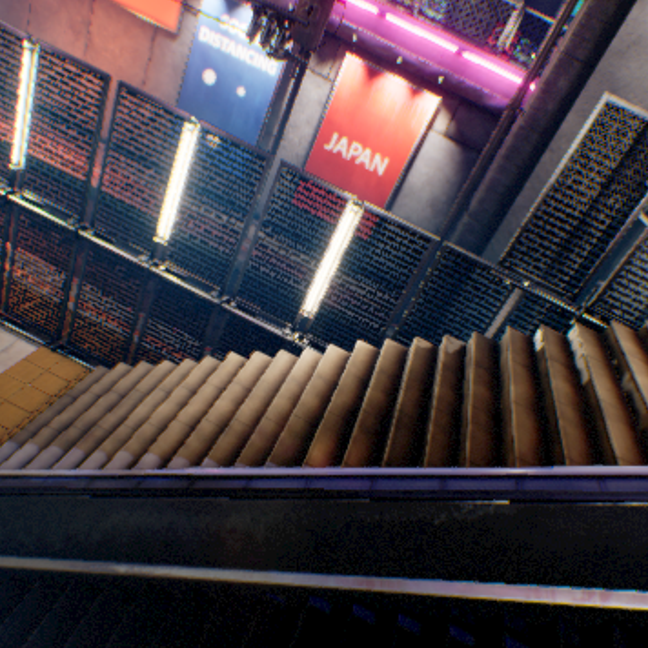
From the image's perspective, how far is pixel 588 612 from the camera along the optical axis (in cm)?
439

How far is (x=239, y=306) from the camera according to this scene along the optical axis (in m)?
9.30

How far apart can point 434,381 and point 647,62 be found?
9.41 m

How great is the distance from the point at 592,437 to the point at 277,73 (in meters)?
13.7

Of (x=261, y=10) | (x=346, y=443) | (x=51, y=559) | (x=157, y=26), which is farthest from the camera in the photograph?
(x=157, y=26)

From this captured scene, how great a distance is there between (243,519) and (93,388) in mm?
5445

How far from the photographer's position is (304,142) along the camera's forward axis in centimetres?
1758

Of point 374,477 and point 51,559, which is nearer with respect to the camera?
point 374,477

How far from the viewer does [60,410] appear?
29.7 feet

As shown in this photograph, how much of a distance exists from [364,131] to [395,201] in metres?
2.30

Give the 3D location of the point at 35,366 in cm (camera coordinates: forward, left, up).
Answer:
(995, 501, -77)

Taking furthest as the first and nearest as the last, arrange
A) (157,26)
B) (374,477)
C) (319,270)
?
1. (157,26)
2. (319,270)
3. (374,477)

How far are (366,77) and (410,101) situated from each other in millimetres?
1315

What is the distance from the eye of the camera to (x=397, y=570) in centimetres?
469

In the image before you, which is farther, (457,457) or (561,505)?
(457,457)

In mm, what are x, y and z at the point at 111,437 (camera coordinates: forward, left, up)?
(7715, 2869, -1557)

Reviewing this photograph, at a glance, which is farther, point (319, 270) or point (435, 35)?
point (435, 35)

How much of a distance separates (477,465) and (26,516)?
4.48 meters

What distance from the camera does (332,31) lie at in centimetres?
1603

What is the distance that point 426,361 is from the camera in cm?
810

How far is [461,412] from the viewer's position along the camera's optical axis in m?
6.83

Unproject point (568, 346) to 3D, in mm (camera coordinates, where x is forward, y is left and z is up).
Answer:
(7774, -3226, -329)

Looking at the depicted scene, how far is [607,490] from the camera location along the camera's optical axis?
13.5 ft
